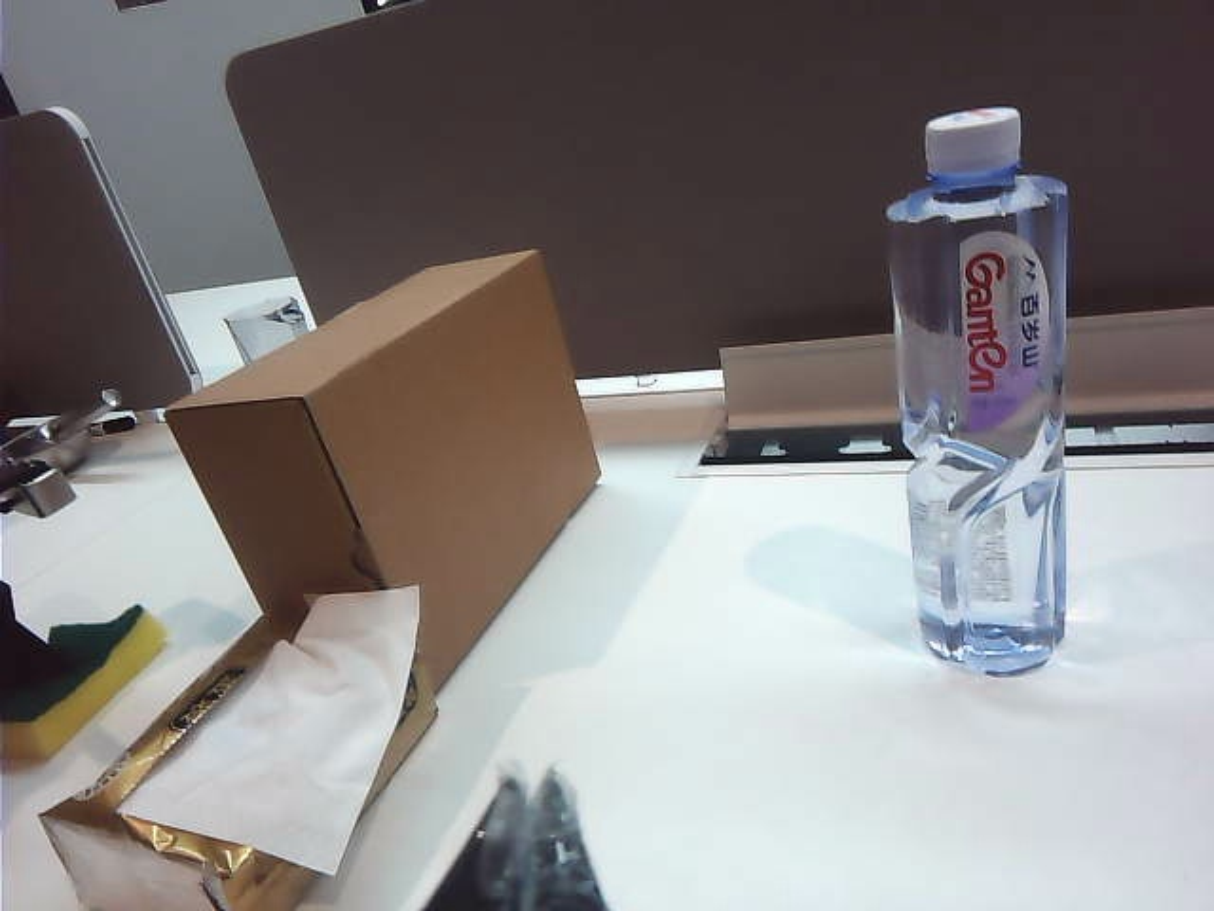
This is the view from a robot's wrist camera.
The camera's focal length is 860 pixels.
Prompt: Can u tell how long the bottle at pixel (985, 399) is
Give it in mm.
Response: 234 mm.

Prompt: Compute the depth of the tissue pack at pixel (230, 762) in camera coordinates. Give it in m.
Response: 0.352 m.

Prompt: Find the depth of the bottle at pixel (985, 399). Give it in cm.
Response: 32.6 cm.

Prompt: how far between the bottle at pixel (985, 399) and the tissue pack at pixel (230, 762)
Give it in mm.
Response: 331 mm.

